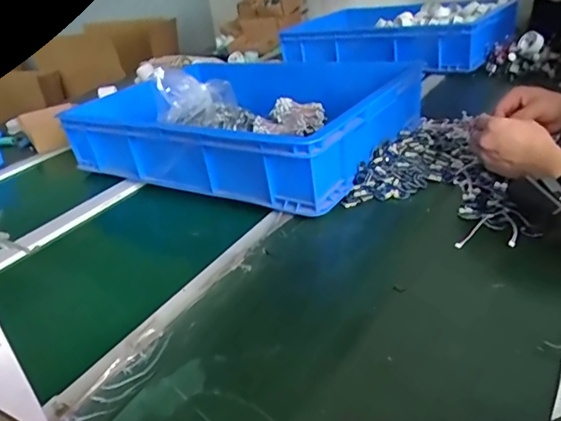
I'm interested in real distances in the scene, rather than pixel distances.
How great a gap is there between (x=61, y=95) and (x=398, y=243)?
7.938ft

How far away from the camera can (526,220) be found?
60.9 cm

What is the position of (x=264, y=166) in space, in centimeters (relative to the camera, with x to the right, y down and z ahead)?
(-2.3, -6.2, 69.0)

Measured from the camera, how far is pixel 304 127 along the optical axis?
0.982m

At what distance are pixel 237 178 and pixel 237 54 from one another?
114.4cm

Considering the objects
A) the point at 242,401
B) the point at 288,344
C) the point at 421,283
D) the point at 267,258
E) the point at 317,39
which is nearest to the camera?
the point at 242,401

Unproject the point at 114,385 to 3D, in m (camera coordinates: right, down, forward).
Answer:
(-0.156, 0.164, 0.452)

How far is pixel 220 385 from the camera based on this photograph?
1.470 feet

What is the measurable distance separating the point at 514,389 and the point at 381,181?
1.286 feet

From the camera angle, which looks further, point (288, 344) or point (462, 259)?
point (462, 259)

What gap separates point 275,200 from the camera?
71.5 centimetres

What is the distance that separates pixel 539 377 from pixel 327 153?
1.218ft

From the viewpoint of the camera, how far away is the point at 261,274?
59.1 centimetres

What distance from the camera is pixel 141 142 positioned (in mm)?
836

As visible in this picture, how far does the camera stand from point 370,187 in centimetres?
74.3

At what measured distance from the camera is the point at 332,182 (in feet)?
2.315

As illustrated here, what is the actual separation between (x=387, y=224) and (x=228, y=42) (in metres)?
1.588

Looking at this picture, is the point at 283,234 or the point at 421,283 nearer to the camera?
the point at 421,283

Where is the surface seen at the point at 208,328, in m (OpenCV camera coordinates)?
(-0.076, 0.125, 0.514)

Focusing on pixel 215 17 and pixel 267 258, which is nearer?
pixel 267 258

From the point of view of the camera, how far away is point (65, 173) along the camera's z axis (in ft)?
3.818

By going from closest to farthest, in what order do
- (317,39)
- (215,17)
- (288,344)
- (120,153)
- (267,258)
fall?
(288,344)
(267,258)
(120,153)
(317,39)
(215,17)

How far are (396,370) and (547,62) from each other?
1171mm
